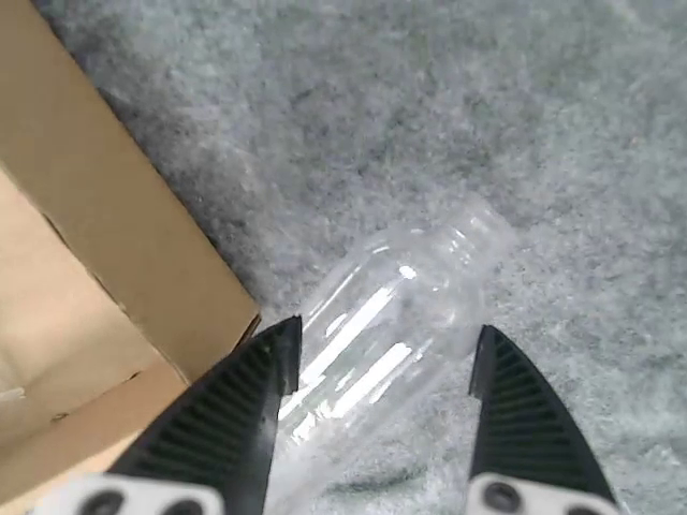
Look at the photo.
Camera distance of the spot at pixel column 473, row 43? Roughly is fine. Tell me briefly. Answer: Maybe 14cm.
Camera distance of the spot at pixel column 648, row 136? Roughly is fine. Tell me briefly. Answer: Maybe 15cm.
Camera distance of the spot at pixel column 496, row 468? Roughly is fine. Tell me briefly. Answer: Maybe 8cm.
